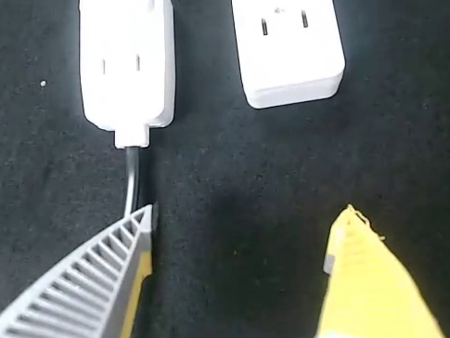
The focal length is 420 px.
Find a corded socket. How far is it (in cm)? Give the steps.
Location: (126, 56)
Opposite edges: (81, 60), (173, 60)
Span in the image = 173 − 81 = 92 px
Actual span ≈ 3.1 cm
Depth = focal length × actual span ÷ span in the image = 420 × 3.1 ÷ 92 = 14.2 cm
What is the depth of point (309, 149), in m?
0.141
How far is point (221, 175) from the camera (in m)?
0.145
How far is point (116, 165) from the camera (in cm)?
15.3
